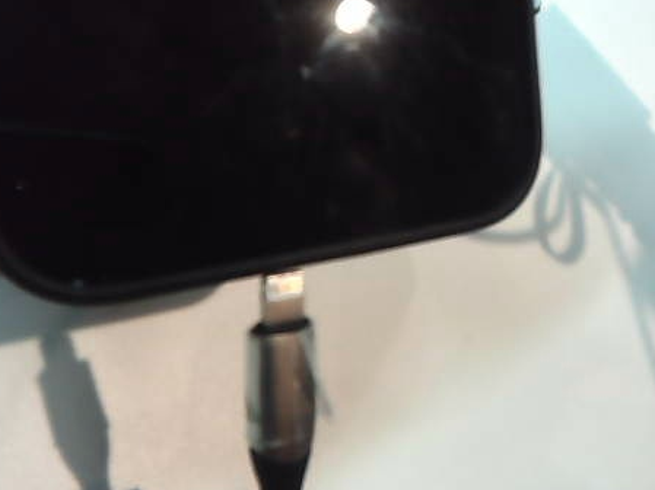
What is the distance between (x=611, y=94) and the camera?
0.277 m

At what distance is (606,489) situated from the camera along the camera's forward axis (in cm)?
21.8

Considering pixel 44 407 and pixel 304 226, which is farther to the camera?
pixel 44 407

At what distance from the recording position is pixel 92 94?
0.250 feet

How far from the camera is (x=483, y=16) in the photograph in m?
0.101

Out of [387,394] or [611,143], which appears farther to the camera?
[611,143]

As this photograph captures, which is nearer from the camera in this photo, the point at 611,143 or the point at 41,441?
the point at 41,441

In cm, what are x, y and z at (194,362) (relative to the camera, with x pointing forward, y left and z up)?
(16.3, 3.3, -2.9)

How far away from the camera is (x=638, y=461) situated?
0.748 feet

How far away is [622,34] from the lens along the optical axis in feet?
0.958

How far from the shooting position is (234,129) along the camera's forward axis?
8.1 centimetres

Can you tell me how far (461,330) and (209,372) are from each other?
8.3 centimetres

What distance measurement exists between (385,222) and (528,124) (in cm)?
2.9

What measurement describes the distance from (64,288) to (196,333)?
0.092m

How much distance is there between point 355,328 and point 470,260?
0.052 m

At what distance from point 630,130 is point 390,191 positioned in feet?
0.742

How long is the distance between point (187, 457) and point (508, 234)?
13.1 centimetres

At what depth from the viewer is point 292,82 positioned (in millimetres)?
84

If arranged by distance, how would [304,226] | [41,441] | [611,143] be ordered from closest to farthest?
[304,226] < [41,441] < [611,143]

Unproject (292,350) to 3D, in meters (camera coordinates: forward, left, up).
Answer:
(0.091, 0.005, -0.015)

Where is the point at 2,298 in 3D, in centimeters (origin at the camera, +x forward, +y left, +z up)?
(14.6, 7.1, -1.2)

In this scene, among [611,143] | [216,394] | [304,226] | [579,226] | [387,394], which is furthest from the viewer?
[611,143]

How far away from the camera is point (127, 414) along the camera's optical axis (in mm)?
152
